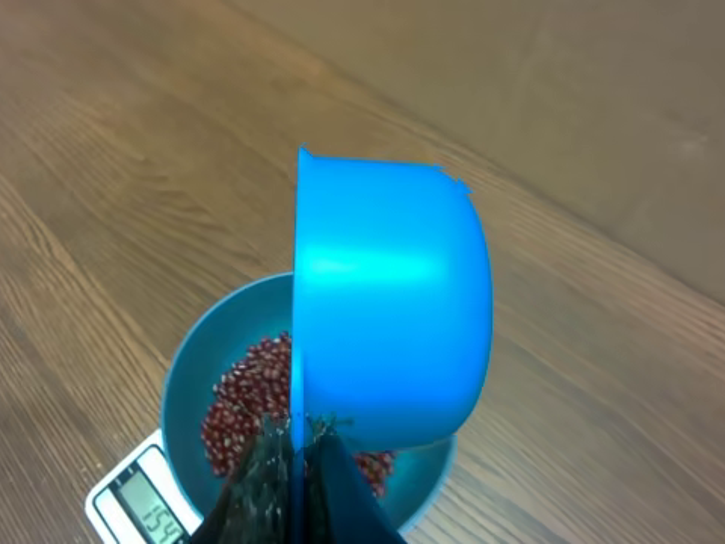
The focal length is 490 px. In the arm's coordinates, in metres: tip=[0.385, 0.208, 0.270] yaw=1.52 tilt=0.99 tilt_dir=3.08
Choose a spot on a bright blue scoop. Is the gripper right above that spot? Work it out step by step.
Bright blue scoop: at (390, 301)
Spot straight below the gripper: (301, 540)
Gap right in the picture ≈ 0.018 m
Gap up in the picture ≈ 0.029 m
Picture right, in the arm's axes = (cos(yaw), sin(yaw)) = (cos(1.52), sin(1.52)) = (0.051, 0.999)
Picture up, in the arm's axes = (-sin(yaw), cos(yaw)) = (-0.999, 0.051)
Move = gap right × picture right + gap up × picture up = 0.018 × (0.051, 0.999) + 0.029 × (-0.999, 0.051) = (-0.028, 0.019) m
Goal = tip + move = (0.385, 0.208) + (-0.028, 0.019) = (0.357, 0.227) m
Distance to move = √((-0.028)² + 0.019²) = 0.034 m
Lined up (within 0.02 m)? 0.034 ≥ 0.02, so no
